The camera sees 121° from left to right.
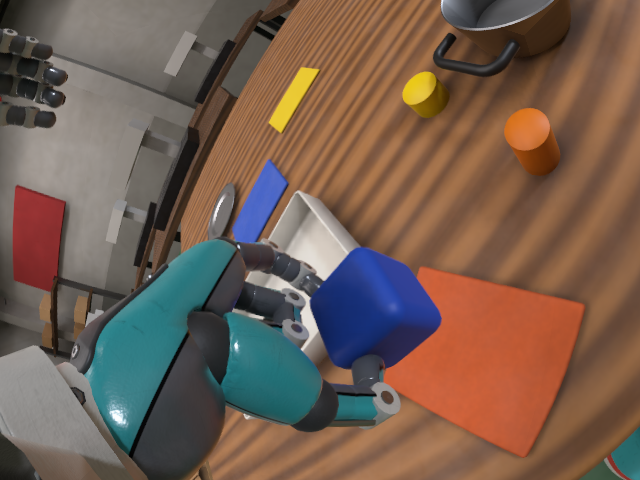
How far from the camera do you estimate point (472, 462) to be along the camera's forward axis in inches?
5.74

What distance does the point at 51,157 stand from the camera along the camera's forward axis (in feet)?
10.48

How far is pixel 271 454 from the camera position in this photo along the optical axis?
308 mm

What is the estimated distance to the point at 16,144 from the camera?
2.77m

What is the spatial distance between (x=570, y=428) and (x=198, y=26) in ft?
15.46

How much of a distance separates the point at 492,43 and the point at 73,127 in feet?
16.41

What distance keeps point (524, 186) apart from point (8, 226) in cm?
635.0

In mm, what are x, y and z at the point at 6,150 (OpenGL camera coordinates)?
(-4852, 1385, -2711)

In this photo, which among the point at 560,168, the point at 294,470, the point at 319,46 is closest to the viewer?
the point at 560,168

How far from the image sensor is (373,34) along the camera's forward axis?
38.6 centimetres

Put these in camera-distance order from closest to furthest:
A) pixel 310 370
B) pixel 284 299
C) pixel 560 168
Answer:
pixel 310 370 < pixel 284 299 < pixel 560 168

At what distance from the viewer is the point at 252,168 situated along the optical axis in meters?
0.60

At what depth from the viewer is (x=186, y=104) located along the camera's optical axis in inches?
138.53

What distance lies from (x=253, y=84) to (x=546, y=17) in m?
0.88

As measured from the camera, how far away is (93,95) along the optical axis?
308.2 cm

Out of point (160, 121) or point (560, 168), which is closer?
point (560, 168)

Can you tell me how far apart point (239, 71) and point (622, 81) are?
451.7cm

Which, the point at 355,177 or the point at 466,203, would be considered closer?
the point at 466,203

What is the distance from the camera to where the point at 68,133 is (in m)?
3.17

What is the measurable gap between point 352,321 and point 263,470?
0.36 meters

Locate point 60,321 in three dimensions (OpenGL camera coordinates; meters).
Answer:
(-5.239, -1.645, -4.365)

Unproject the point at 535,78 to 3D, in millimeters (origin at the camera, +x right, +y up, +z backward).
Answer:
(175, 131, -177)

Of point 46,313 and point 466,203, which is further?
point 46,313
